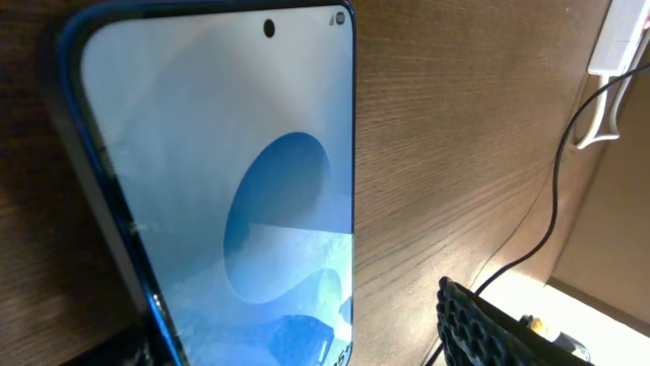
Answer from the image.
So which is further, the spot at pixel 514,45 or the spot at pixel 348,48? the spot at pixel 514,45
How far apart are the spot at pixel 393,125 and the spot at pixel 514,45 in real space, point to point? (Unit: inches) 4in
Which has the larger depth value, the spot at pixel 393,125 or the spot at pixel 206,219? the spot at pixel 393,125
How far into the scene is the spot at pixel 216,346, counting from the camera? (Unit: inches) 3in
What's the straight distance from the spot at pixel 348,48 over to the spot at pixel 235,226? (Unit: inches) 2in
Tell me if the spot at pixel 174,221 is nearer to the camera than 1.4in. no
does the camera sit more than 7in from the spot at pixel 235,226 no
